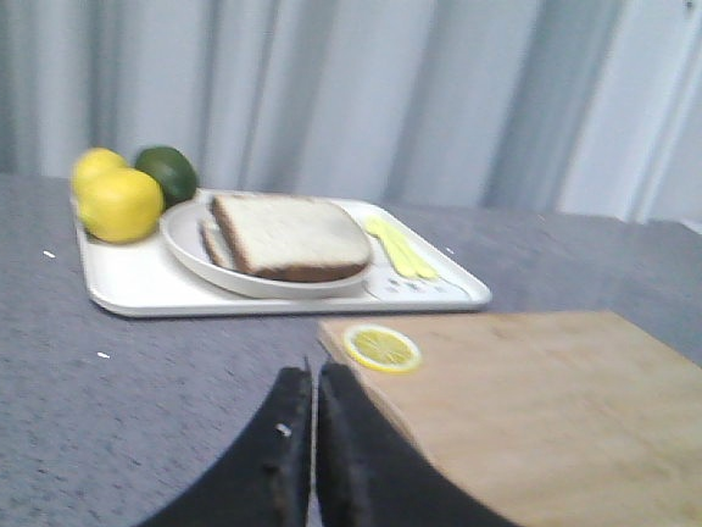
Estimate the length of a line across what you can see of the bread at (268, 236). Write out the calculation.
True size ≈ 15.9 cm
Edge pixels: (202, 232), (370, 244)
Size in pixels = √((370 - 202)² + (244 - 232)²) = 168 px
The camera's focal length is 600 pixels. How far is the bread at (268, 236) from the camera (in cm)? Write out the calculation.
Distance = focal length · true size / size in pixels = 600 · 15.9 / 168 = 56.8 cm
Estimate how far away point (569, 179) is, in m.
0.996
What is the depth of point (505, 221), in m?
0.894
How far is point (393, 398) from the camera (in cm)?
39.1
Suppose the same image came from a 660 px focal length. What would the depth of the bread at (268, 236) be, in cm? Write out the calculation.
Distance = focal length · true size / size in pixels = 660 · 15.9 / 168 = 62.5 cm
